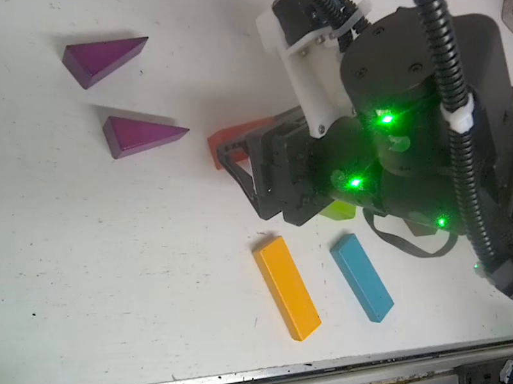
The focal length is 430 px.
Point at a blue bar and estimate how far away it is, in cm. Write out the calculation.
Pixel: (348, 253)
Edge pixels: (340, 239), (384, 316)
Apparent span = sqrt((384 - 340)^2 + (316 - 239)^2) = 89 px
Physical span ≈ 9.3 cm
Distance = focal length * physical span / apparent span = 430 * 9.3 / 89 = 44.9 cm
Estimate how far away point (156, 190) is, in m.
0.364
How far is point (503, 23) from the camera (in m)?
0.699
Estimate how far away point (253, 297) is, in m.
0.399
